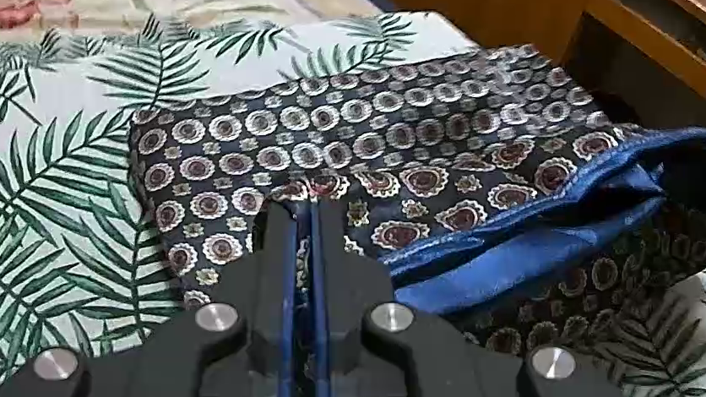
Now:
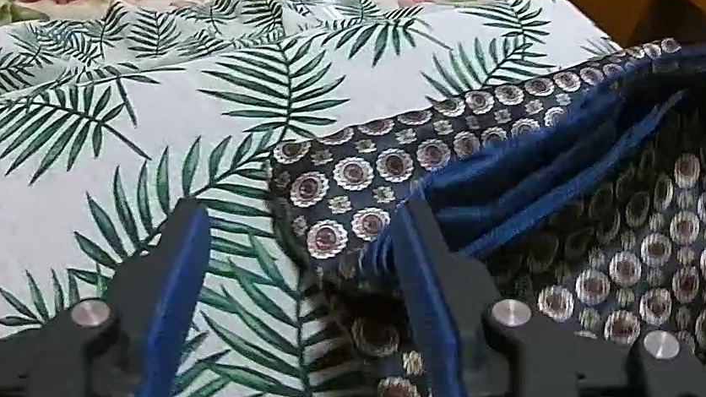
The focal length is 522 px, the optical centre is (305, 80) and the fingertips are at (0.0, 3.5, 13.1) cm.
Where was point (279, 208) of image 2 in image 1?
[132, 159]
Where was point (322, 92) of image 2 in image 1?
[187, 81]
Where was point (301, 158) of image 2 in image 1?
[151, 120]
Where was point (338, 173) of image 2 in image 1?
[176, 130]
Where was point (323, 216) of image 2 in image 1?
[158, 161]
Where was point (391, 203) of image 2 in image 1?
[217, 155]
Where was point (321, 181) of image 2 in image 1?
[161, 135]
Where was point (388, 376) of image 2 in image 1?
[189, 289]
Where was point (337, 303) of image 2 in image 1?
[167, 235]
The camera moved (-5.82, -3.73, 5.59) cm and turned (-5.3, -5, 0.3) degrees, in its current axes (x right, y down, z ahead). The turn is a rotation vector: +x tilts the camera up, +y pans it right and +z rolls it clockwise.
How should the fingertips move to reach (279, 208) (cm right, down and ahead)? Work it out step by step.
Match in image 1: (132, 159)
Lens distortion: small
Without the rotation = (132, 159) rotated by (5.3, 5, -0.3) degrees = (183, 110)
Disparity in y = 110 - 208 = -98 px
Pixels from centre = 110 - 80 = 30 px
Depth = (focal length × move down - pixels from centre × move ahead) / disparity = (522 × (-3.73) - 30 × 5.59) / (-98) = (-1947.06 - 167.7) / (-98) = -2114.76 / (-98) = 21.6 cm
Right of the camera = (x - centre x) × depth / focal length = (279 - 305) × 21.6 / 522 = -1.1 cm
Down from the camera = (y - centre y) × depth / focal length = (208 - 80) × 21.6 / 522 = 5.3 cm
From the fingertips = (right, down, depth) - fingertips = (-1.1, 5.3, 21.6) - (0.0, 3.5, 13.1) = (-1.1, 1.8, 8.5) cm
Is that point where the fingertips would close? no
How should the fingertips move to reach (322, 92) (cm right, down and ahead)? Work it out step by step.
Match in image 1: (187, 81)
Lens distortion: small
Without the rotation = (187, 81) rotated by (5.3, 5, -0.3) degrees = (234, 33)
Disparity in x = 234 - 322 = -88 px
Pixels from centre = 234 - 305 = -71 px
Depth = (focal length × move right - pixels from centre × move ahead) / disparity = (522 × (-5.82) - (-71) × 5.59) / (-88) = (-3038.04 - (-396.89)) / (-88) = -2641.15 / (-88) = 30.0 cm
Right of the camera = (x - centre x) × depth / focal length = (322 - 305) × 30.0 / 522 = 1.0 cm
Down from the camera = (y - centre y) × depth / focal length = (92 - 80) × 30.0 / 522 = 0.7 cm
From the fingertips = (right, down, depth) - fingertips = (1.0, 0.7, 30.0) - (0.0, 3.5, 13.1) = (1.0, -2.8, 16.9) cm
Is that point where the fingertips would close? no
